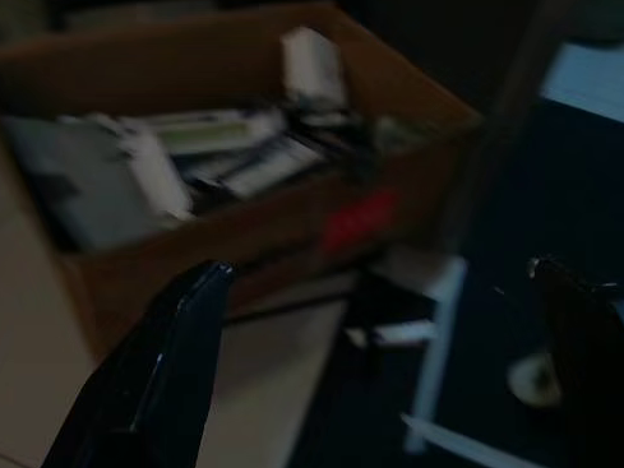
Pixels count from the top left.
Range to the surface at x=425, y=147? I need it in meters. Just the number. 0.50
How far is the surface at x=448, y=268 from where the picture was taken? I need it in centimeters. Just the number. 107
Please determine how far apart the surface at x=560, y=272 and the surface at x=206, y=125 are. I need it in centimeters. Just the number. 52
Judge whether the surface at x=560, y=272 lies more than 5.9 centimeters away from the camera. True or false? True.
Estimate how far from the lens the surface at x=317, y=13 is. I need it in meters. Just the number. 0.66
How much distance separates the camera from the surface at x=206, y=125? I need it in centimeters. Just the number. 57
